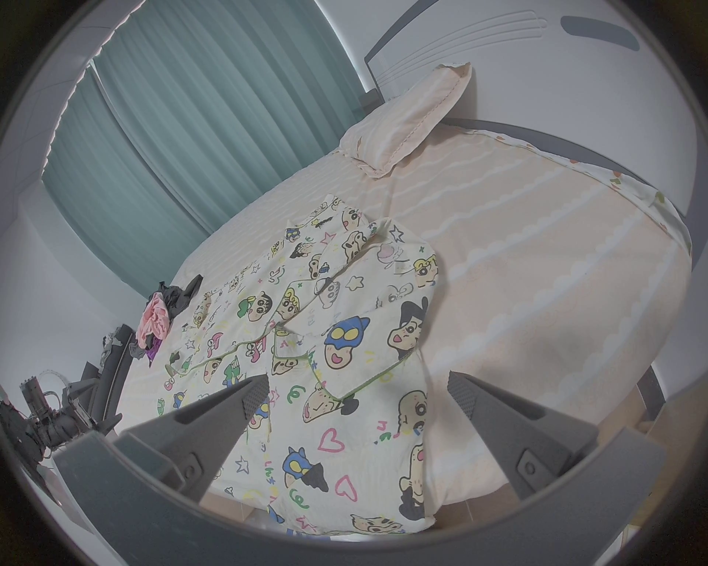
The nearer to the camera, of pixel [335, 170] and pixel [476, 284], is pixel [476, 284].
The camera sees pixel [409, 394] at a depth of 13.4 centimetres.
Seen from the camera, pixel [385, 199] lies at a depth of 35.6 centimetres.
Of pixel [287, 152] and pixel [296, 448], the one farther from the camera is pixel [287, 152].
